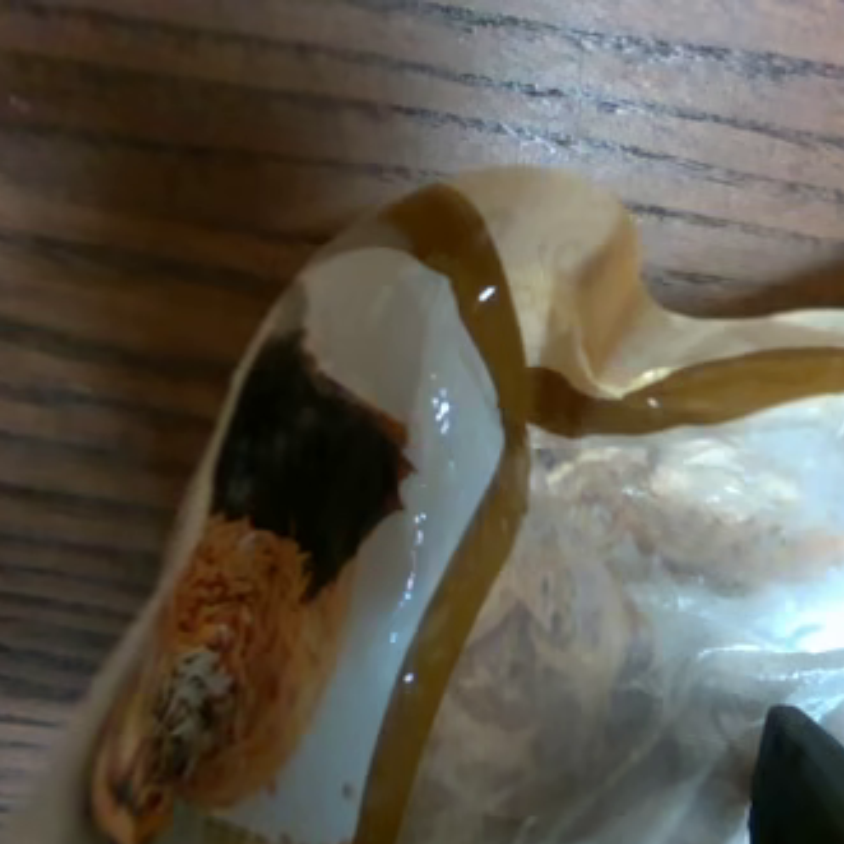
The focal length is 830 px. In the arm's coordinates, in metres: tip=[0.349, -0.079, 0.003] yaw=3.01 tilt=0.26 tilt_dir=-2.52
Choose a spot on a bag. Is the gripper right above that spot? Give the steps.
Bag: pixel (526, 587)
Where the gripper would land: (489, 738)
Gap right in the image ~ 0.005 m
Gap up in the image ~ 0.017 m
Image right, in the arm's axes = (cos(yaw), sin(yaw)) = (cos(3.01), sin(3.01)) = (-0.991, 0.131)
Image up, in the arm's axes = (-sin(yaw), cos(yaw)) = (-0.131, -0.991)
Move = gap right * image right + gap up * image up = 0.005 * (-0.991, 0.131) + 0.017 * (-0.131, -0.991) = (-0.007, -0.016) m
Goal = tip + move = (0.349, -0.079) + (-0.007, -0.016) = (0.342, -0.095) m
Length of the move = sqrt((-0.007)**2 + (-0.016)**2) = 0.017 m
Lined up (within 0.02 m)? 0.017 < 0.02, so yes
